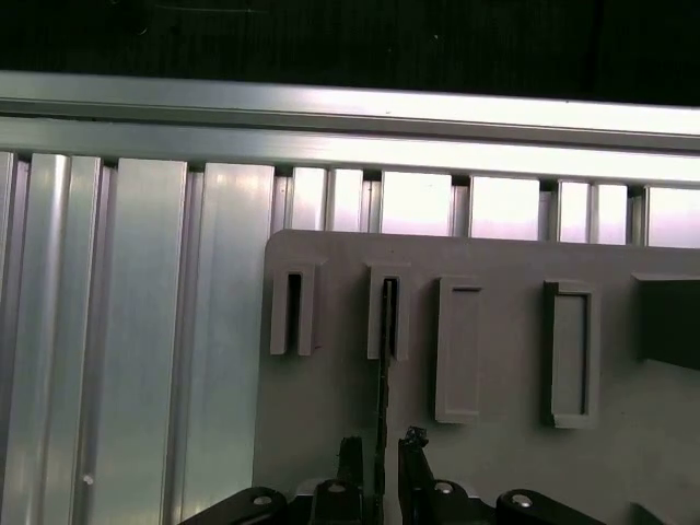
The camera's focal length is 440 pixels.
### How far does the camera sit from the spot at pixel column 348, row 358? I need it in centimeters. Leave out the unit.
18.4

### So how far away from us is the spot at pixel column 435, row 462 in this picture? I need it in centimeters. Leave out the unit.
18.2

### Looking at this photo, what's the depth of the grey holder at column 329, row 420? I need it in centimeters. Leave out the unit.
18.4

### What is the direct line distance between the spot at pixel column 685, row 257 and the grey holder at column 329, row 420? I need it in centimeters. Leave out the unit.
16.9

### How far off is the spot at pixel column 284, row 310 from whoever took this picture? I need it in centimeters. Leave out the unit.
16.3

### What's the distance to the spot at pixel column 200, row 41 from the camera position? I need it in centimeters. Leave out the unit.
98.8

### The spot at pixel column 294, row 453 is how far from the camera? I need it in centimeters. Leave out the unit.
18.4

